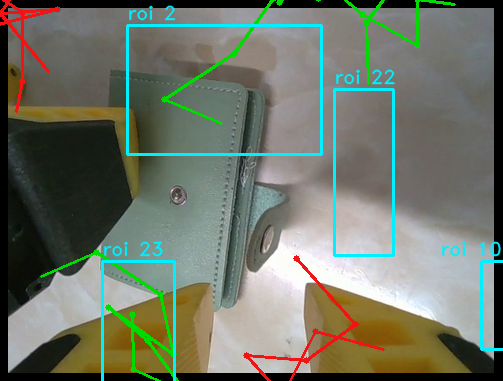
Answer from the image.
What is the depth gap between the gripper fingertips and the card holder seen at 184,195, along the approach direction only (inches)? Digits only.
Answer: 2.5
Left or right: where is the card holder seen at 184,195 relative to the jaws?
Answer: left
